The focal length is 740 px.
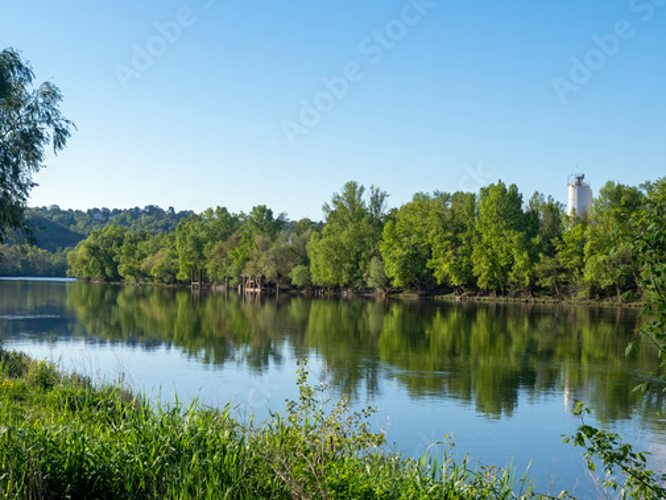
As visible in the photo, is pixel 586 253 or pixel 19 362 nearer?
pixel 19 362

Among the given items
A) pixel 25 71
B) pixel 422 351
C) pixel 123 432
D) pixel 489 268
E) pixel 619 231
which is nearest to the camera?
pixel 619 231

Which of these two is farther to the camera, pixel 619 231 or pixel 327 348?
pixel 327 348

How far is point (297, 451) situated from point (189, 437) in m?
1.17

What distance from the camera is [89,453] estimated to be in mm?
6775

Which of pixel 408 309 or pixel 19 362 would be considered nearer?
pixel 19 362

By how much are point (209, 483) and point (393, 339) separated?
2900 centimetres

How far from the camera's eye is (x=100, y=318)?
47.0 metres

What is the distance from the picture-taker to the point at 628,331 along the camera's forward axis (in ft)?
140

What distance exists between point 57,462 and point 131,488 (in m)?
0.75

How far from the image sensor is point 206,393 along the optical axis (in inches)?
743

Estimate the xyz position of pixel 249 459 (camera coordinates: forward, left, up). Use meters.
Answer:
(7.12, 0.83, -2.07)

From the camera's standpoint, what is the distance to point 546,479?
12.0m

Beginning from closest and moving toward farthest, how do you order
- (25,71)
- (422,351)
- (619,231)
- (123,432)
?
(619,231)
(123,432)
(25,71)
(422,351)

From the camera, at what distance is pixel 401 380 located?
21819mm

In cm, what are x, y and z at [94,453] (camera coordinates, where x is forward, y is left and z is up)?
(680, 229, -195)

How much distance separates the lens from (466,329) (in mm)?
42033

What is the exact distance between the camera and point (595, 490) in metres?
11.0

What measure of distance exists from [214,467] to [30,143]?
20.9m

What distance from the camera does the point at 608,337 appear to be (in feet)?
126

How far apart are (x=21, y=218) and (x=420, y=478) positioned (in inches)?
828

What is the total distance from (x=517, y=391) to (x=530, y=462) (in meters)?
8.13

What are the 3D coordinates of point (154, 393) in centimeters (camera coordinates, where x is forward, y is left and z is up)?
(1699, 423, -341)
